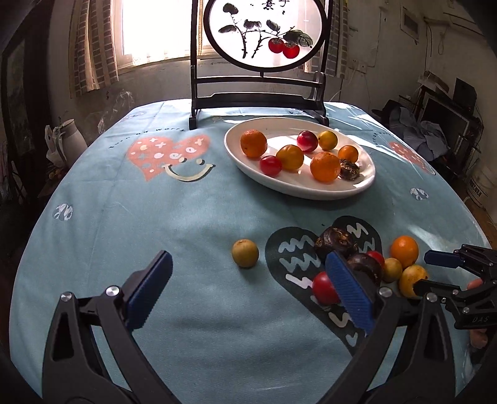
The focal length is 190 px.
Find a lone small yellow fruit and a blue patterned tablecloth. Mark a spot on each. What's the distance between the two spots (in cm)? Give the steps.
Lone small yellow fruit: at (244, 252), depth: about 16.4 cm
Blue patterned tablecloth: at (155, 218), depth: about 20.3 cm
Difference across the image: about 10.8 cm
Depth difference = 20.3 - 16.4 = 3.9 cm
Total distance = sqrt(difference across the image^2 + depth difference^2) = sqrt(10.8^2 + 3.9^2) = 11.5 cm
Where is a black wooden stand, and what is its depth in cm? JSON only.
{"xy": [258, 103], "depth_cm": 46.3}
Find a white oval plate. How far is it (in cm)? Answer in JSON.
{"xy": [298, 190], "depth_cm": 20.6}
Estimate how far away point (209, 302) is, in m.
0.14
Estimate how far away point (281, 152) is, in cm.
26.3
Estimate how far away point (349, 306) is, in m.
0.07
